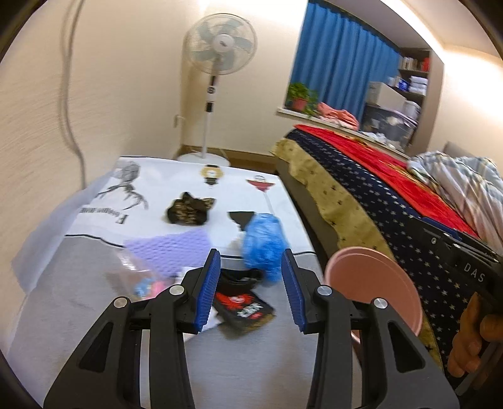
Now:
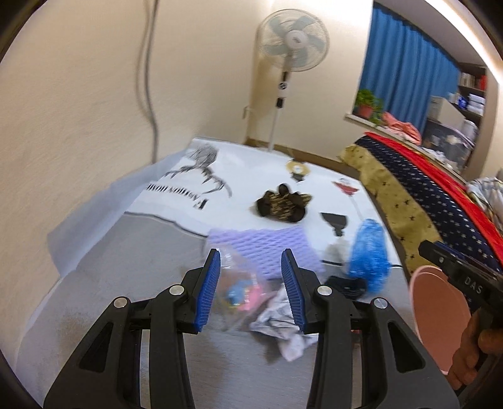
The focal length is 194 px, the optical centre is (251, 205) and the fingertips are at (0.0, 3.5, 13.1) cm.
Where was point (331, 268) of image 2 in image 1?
[231, 262]
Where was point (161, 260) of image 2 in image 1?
[92, 270]
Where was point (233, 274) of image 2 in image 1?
[136, 274]
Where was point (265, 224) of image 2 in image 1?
[173, 229]
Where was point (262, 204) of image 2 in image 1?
[170, 213]
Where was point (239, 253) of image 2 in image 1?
[144, 257]
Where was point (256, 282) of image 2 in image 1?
[156, 279]
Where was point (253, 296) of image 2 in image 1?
[155, 291]
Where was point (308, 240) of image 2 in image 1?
[209, 239]
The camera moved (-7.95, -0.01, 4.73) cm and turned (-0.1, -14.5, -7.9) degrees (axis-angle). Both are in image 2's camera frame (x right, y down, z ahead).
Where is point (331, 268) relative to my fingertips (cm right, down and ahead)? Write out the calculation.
Match in image 1: (231, 262)
Lens distortion: too large to triangulate
Estimated depth ≈ 24.5 cm
Right of the camera ≈ 11.3 cm
Down from the camera ≈ 8.9 cm
Offset = (right, down, depth) − fingertips = (11.3, 8.9, 24.5) − (0.0, 3.5, 13.1) = (11.3, 5.4, 11.4) cm
Between the fingers? no
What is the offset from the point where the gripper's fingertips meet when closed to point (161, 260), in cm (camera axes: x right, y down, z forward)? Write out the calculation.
Match in image 1: (92, 270)
Lens distortion: too large to triangulate
Estimated depth ≈ 21.0 cm
Right of the camera ≈ -10.9 cm
Down from the camera ≈ 6.7 cm
Offset = (right, down, depth) − fingertips = (-10.9, 6.7, 21.0) − (0.0, 3.5, 13.1) = (-10.9, 3.2, 7.9) cm
Between the fingers? no
